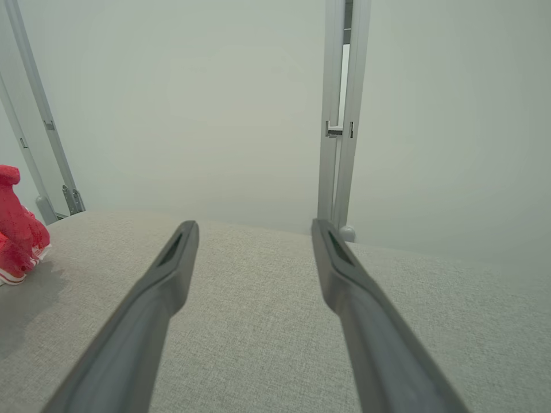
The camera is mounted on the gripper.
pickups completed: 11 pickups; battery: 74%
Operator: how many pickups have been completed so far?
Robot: 11 pickups have been completed.
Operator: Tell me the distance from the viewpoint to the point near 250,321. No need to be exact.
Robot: 0.30 metres
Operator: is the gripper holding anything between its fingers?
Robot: no, it's empty
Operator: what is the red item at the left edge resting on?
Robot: the pale speckled surface
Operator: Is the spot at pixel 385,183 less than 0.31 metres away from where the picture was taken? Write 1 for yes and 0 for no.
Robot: 0
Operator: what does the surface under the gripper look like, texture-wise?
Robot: it has a fine, speckled, fabric-like texture in a light greyish beige.
